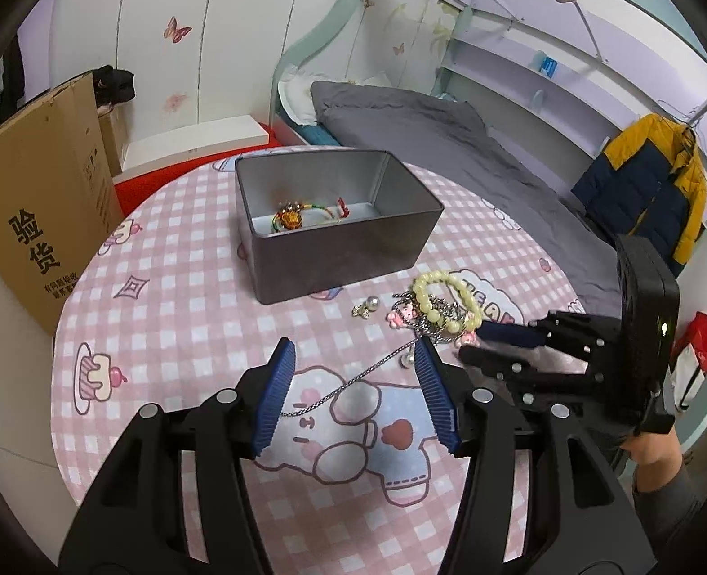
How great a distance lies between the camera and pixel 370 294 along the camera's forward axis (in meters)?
0.219

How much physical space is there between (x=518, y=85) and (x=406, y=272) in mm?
1679

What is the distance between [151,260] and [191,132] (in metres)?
1.114

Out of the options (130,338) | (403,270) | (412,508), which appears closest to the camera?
(412,508)

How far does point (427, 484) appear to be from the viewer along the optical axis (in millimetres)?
137

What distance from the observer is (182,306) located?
0.567ft

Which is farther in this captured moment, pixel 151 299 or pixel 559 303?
pixel 559 303

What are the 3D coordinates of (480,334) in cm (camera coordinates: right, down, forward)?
(10.4, 4.0, 21.0)

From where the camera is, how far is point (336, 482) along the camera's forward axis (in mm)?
131

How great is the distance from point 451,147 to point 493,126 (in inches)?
30.22

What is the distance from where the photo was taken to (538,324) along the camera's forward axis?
18.4 centimetres

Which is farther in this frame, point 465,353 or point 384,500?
point 465,353

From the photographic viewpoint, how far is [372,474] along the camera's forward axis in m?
0.137

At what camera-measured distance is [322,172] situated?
23.0 cm

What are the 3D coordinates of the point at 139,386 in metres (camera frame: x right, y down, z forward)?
(-0.136, 0.066, 0.130)

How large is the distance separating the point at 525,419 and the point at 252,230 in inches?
5.91

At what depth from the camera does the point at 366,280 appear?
0.227 m

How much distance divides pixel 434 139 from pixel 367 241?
1.047m

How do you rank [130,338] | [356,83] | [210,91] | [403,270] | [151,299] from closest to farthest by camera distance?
[130,338], [151,299], [403,270], [210,91], [356,83]

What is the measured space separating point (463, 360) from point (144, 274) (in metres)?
0.258

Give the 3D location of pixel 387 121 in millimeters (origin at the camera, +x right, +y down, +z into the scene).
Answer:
(140, -688, 1004)

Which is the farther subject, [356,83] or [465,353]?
[356,83]

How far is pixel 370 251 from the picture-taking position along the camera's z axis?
0.197 meters
